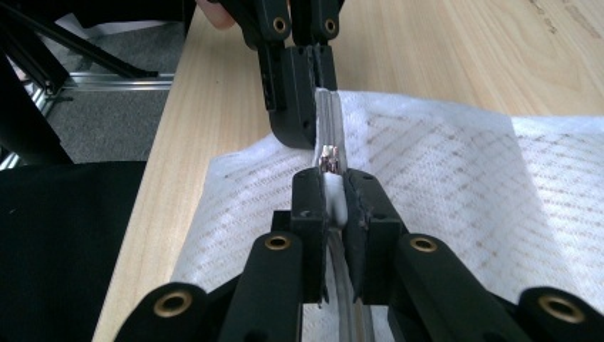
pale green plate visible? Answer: No
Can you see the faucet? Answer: No
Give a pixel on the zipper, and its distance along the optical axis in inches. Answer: column 328, row 118, 4.2 inches
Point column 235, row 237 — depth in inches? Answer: 5.6
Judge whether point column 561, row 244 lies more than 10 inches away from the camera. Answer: No
